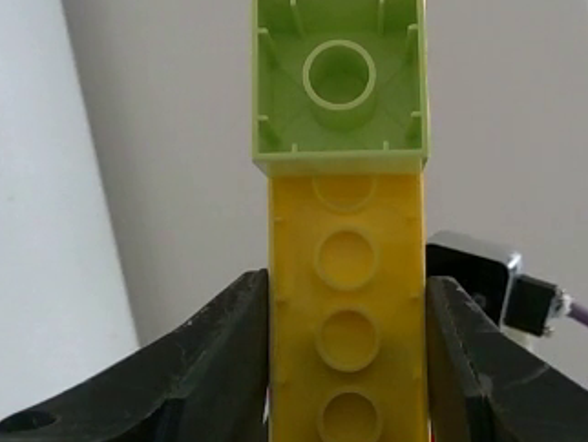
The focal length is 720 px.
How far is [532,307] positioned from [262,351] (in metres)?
0.20

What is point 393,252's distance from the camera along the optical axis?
14.0 centimetres

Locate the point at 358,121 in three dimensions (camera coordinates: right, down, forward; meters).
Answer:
(0.012, -0.019, 0.134)

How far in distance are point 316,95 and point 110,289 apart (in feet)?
2.02

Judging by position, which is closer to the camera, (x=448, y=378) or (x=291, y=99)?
(x=448, y=378)

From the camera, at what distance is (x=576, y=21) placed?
0.71 metres

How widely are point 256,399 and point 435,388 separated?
3.2 centimetres

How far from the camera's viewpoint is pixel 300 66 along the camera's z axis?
5.44 inches

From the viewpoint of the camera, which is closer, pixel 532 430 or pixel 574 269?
pixel 532 430

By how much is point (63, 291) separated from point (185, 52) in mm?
291

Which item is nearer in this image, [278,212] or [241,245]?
[278,212]

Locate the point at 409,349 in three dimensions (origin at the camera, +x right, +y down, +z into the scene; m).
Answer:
(0.023, 0.025, 0.137)

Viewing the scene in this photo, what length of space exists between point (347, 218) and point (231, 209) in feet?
2.08

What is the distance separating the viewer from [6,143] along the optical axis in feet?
1.91

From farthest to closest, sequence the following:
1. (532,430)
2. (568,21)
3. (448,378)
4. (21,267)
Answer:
(568,21), (21,267), (448,378), (532,430)

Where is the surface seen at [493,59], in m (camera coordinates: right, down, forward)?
(0.208, -0.169, 0.725)

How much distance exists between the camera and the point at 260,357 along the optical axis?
127 millimetres

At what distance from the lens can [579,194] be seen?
28.38 inches

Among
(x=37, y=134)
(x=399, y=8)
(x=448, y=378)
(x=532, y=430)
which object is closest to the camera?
(x=532, y=430)

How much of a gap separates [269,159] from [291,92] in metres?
0.02

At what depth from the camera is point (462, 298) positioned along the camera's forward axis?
0.13 meters

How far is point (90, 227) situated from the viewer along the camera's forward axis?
0.70 meters

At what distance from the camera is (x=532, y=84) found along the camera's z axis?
0.72 metres
